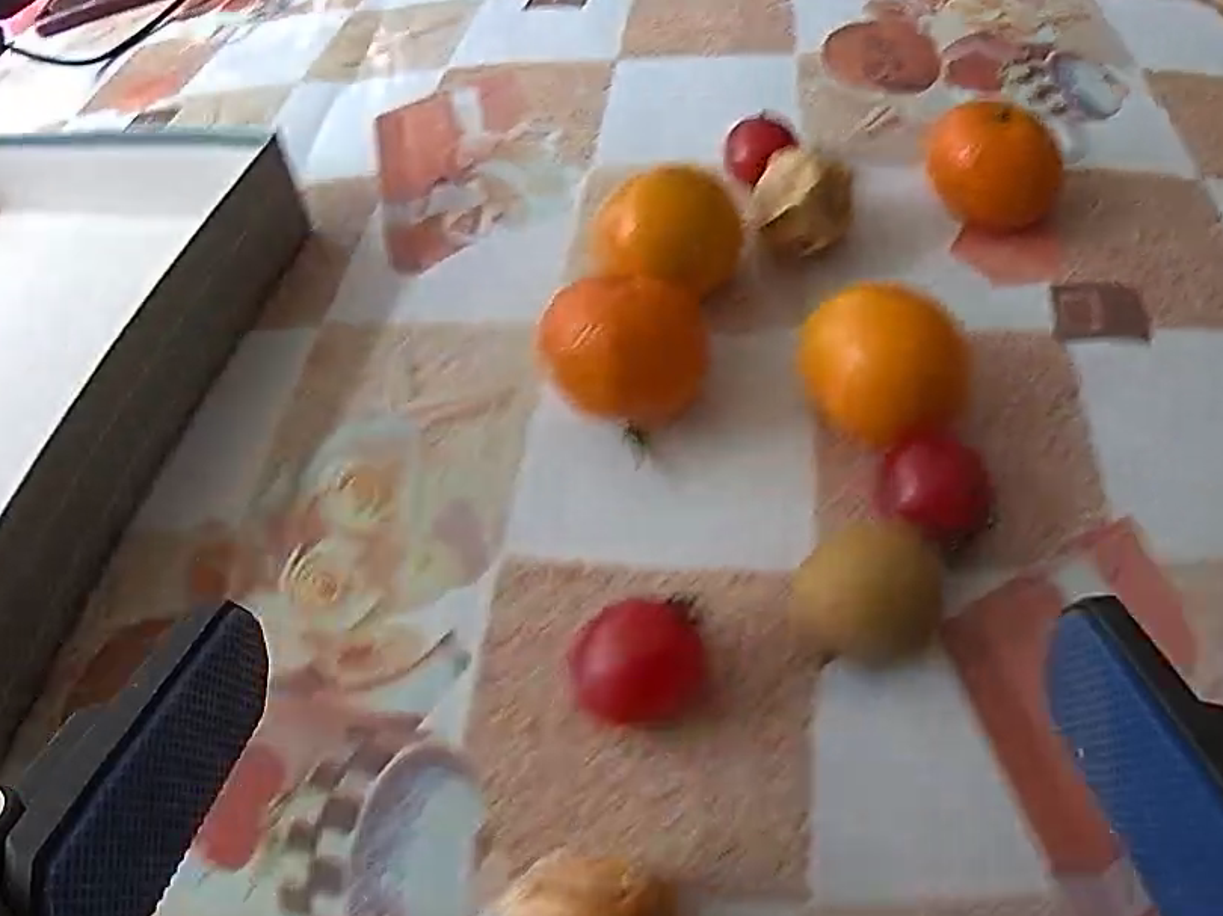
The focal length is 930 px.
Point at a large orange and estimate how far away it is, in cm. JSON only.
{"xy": [881, 350], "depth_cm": 17.4}
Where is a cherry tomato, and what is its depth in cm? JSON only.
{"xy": [637, 664], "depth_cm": 14.6}
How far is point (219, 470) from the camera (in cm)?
20.2
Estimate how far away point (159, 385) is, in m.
0.198
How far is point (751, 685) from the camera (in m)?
0.158
